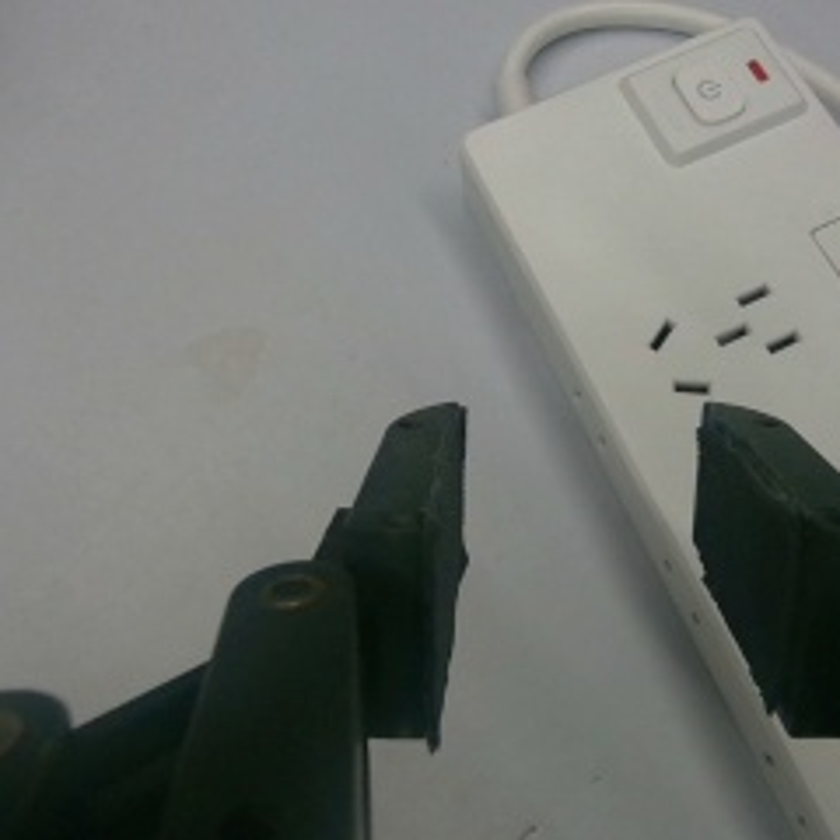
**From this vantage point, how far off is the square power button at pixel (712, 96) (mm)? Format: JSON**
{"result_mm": 184}

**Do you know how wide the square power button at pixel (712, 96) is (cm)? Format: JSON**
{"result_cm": 3.7}

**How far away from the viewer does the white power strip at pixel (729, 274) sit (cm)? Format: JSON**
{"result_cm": 17.3}

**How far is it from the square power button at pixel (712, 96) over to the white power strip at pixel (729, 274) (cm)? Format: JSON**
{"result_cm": 4.7}

